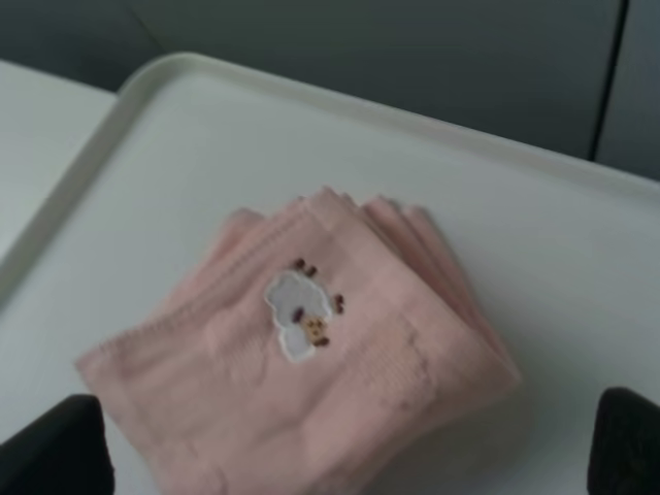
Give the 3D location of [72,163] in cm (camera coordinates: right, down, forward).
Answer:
(-14.0, -4.6, 34.2)

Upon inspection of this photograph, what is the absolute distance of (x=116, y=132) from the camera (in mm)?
351

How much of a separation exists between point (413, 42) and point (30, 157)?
227 millimetres

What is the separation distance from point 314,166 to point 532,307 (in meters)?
0.13

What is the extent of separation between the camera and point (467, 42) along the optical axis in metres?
0.34

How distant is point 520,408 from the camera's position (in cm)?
25.6

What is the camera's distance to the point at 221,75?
34.9cm

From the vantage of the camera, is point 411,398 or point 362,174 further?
point 362,174

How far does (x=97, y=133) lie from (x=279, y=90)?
103 millimetres

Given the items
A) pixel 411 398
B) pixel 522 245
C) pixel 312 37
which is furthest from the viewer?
pixel 312 37

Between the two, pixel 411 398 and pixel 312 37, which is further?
pixel 312 37

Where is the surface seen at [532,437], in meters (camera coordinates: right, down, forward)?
(0.080, 0.075, 0.252)

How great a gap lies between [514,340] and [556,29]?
15.7 cm

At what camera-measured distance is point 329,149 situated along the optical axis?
320 millimetres

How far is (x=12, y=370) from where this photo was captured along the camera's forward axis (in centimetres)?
31.9

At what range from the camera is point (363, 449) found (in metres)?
0.20

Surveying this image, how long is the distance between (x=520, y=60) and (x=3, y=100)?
30.1 cm

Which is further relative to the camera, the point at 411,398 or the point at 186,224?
the point at 186,224

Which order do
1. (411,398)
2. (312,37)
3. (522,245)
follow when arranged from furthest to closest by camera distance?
1. (312,37)
2. (522,245)
3. (411,398)

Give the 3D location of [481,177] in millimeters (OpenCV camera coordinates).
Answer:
(70, -34, 295)

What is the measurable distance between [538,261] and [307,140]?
0.13m

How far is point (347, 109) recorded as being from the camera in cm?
32.4

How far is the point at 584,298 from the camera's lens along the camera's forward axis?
263 mm
